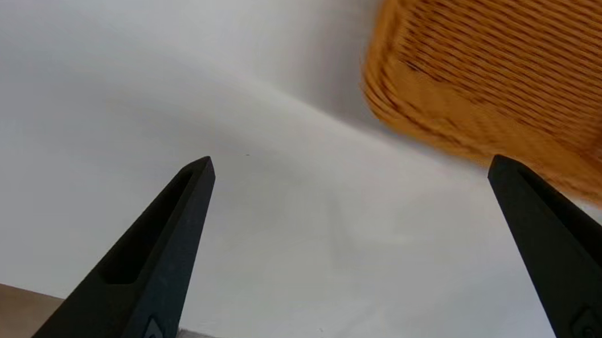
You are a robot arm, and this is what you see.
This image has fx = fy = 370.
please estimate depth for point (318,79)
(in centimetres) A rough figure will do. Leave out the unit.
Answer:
28
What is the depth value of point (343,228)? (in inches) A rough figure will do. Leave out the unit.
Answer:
12
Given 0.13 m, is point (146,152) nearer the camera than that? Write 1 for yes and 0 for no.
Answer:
0
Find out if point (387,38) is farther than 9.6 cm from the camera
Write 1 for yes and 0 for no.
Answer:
1
